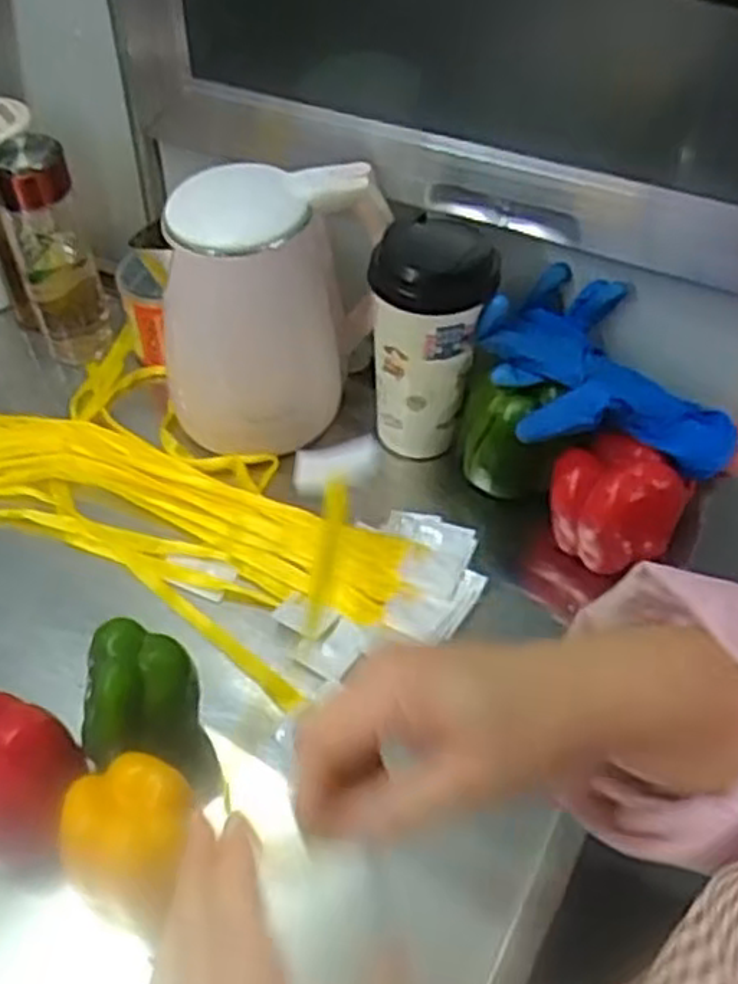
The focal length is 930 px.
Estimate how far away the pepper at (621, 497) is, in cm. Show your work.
Endpoints: (548, 495), (694, 495)
Actual span ~ 10.3 cm
Apparent span = 694 - 548 = 146 px
Depth = focal length * actual span / apparent span = 930 * 10.3 / 146 = 65.6 cm
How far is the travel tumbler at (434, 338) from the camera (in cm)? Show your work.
Endpoints: (455, 219), (386, 453)
Actual span ~ 18.7 cm
Apparent span = sqrt((455 - 386)**2 + (453 - 219)**2) = 244 px
Depth = focal length * actual span / apparent span = 930 * 18.7 / 244 = 71.3 cm
